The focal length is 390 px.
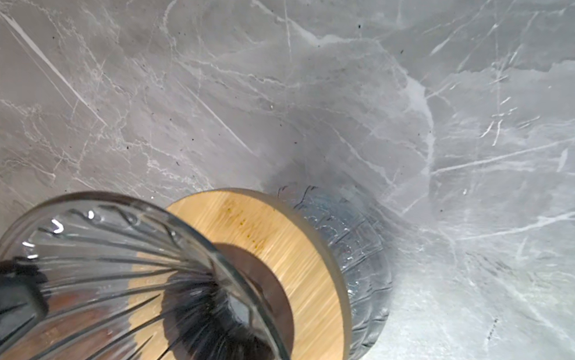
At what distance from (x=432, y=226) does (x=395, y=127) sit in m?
0.06

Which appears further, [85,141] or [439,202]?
[85,141]

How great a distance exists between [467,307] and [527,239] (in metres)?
0.05

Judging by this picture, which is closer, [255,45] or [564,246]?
[564,246]

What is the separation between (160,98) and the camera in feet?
0.96

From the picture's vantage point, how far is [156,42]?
0.29 meters

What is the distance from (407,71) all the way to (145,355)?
18.9 cm

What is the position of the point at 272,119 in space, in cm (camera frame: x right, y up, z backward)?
(-0.9, 3.6, -26.0)

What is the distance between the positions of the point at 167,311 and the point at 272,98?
14.7 cm

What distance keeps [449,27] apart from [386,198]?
9.4cm

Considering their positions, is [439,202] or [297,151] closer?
[439,202]

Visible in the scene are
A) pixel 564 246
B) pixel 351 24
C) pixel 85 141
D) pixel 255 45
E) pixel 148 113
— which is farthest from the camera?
pixel 85 141

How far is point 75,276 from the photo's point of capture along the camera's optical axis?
0.13 m

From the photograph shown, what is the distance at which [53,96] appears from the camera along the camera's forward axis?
0.33 meters

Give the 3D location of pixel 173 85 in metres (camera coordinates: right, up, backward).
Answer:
(-0.079, 0.061, -0.287)

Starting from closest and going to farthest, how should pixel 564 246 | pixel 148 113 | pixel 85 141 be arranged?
1. pixel 564 246
2. pixel 148 113
3. pixel 85 141

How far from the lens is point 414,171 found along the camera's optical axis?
0.23 meters

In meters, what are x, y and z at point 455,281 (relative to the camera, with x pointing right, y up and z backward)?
(0.099, -0.056, -0.221)

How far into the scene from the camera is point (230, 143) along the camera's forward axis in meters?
0.27

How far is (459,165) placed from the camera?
21.8 centimetres

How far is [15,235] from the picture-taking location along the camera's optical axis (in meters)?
0.12

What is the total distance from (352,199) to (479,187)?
7.3 centimetres

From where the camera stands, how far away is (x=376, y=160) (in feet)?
0.77
